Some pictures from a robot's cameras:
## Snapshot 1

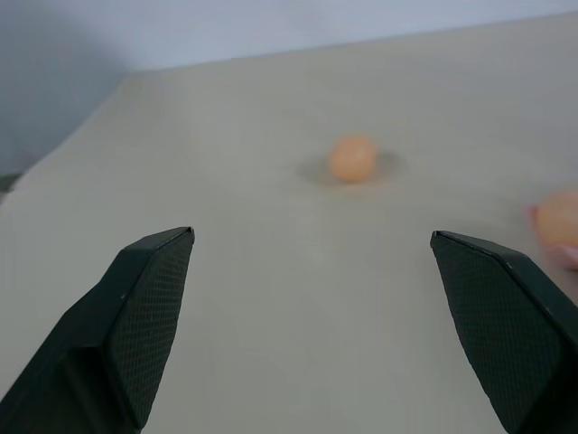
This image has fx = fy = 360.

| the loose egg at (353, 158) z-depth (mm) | 299 |
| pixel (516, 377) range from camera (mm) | 67 |
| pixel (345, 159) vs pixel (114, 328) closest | pixel (114, 328) |
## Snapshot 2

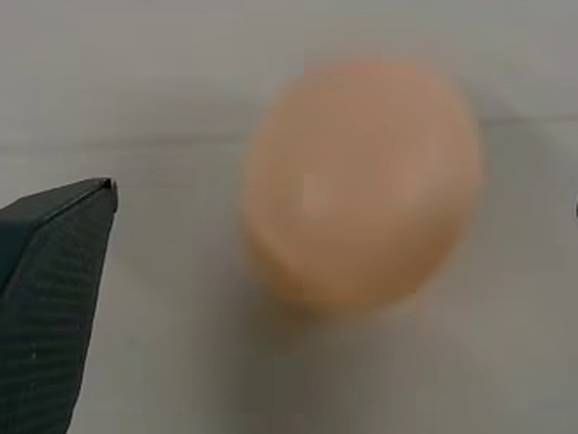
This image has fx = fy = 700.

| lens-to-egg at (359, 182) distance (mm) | 114 |
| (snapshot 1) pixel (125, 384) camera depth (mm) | 62 |
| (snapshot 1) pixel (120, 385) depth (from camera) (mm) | 60 |
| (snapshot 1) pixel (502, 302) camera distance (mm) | 70 |
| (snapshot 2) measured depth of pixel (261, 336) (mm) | 115 |
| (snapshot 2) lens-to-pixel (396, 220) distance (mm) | 114 |
